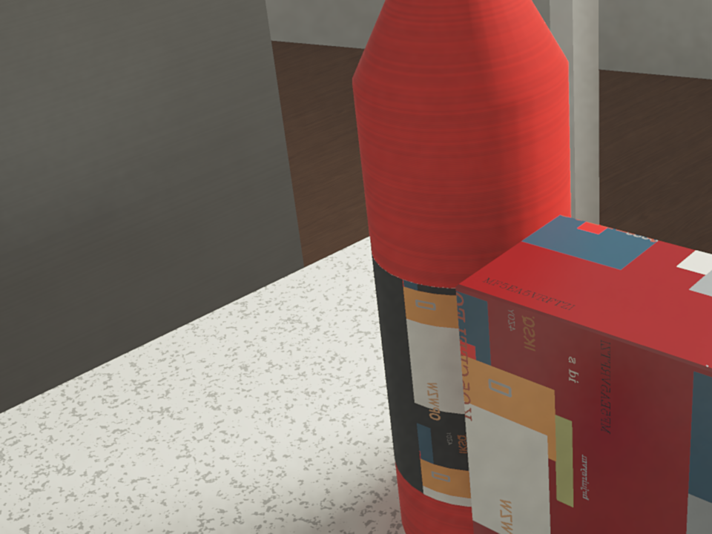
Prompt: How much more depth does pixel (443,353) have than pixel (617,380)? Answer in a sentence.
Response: My estimate is 12.6 centimeters.

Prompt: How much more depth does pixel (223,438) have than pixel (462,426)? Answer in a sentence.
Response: My estimate is 15.4 centimeters.

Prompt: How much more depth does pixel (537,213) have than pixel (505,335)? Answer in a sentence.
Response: My estimate is 7.4 centimeters.

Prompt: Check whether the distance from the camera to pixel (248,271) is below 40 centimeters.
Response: no

